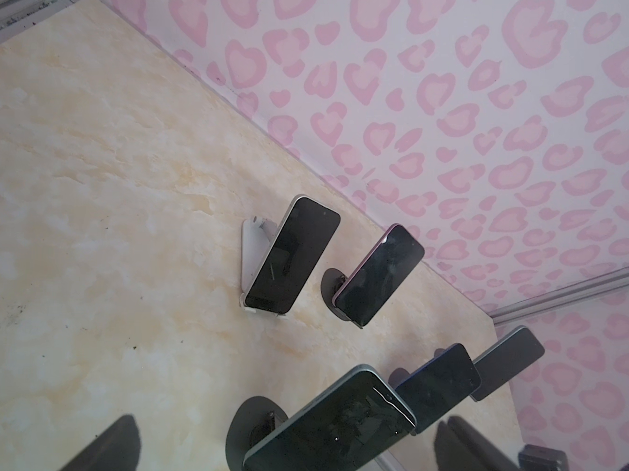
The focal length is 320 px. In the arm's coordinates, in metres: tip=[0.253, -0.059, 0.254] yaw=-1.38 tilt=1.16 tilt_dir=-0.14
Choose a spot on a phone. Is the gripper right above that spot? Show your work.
Phone: pixel (357, 419)
Going straight down, the gripper lands at: (101, 465)
Offset right in the image ≈ 0.157 m
Offset up in the image ≈ 0.028 m
Image right, in the arm's axes = (cos(yaw), sin(yaw)) = (cos(-1.38), sin(-1.38)) = (0.190, -0.982)
Image up, in the arm's axes = (-sin(yaw), cos(yaw)) = (0.982, 0.190)
Move = offset right · image right + offset up · image up = 0.157 · (0.190, -0.982) + 0.028 · (0.982, 0.190) = (0.057, -0.149) m
New position = tip + move = (0.253, -0.059) + (0.057, -0.149) = (0.310, -0.208) m
Length of the move = √(0.057² + (-0.149)²) = 0.160 m
Lined up (within 0.02 m)? 0.160 ≥ 0.02, so no
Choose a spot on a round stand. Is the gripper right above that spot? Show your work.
Round stand: pixel (260, 415)
Going straight down, the gripper lands at: (101, 465)
Offset right in the image ≈ 0.149 m
Offset up in the image ≈ 0.047 m
Image right, in the arm's axes = (cos(yaw), sin(yaw)) = (cos(-1.38), sin(-1.38)) = (0.190, -0.982)
Image up, in the arm's axes = (-sin(yaw), cos(yaw)) = (0.982, 0.190)
Move = offset right · image right + offset up · image up = 0.149 · (0.190, -0.982) + 0.047 · (0.982, 0.190) = (0.074, -0.137) m
New position = tip + move = (0.253, -0.059) + (0.074, -0.137) = (0.327, -0.196) m
Length of the move = √(0.074² + (-0.137)²) = 0.156 m
Lined up (within 0.02 m)? 0.156 ≥ 0.02, so no
